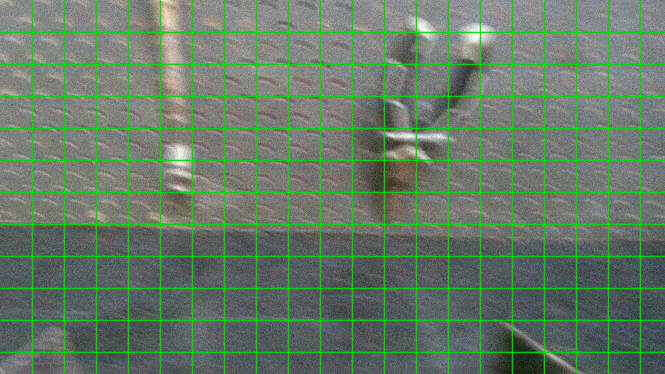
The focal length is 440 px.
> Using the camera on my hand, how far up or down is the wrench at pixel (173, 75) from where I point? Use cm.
up 0.9
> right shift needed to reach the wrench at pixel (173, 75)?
No
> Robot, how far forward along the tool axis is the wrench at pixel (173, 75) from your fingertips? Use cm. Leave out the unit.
23.6
